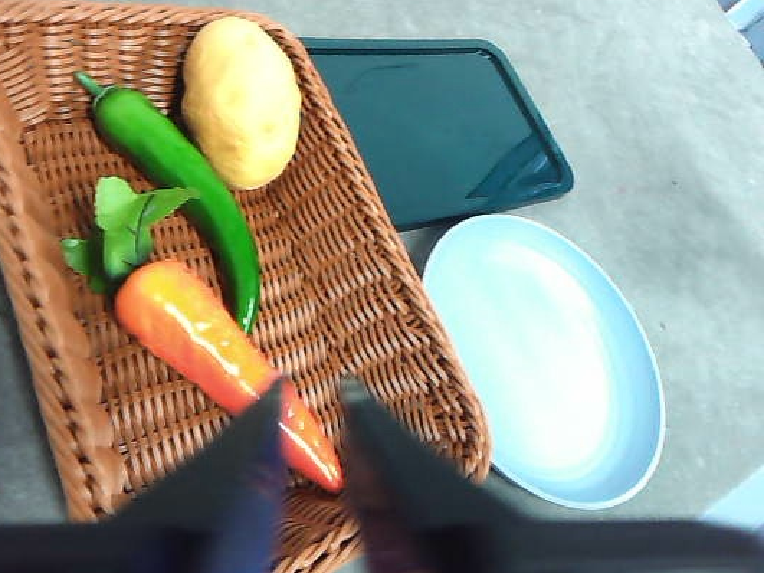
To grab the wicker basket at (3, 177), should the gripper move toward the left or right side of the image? left
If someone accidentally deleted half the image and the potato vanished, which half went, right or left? left
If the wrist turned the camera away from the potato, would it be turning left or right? right
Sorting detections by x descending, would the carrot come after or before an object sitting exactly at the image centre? after
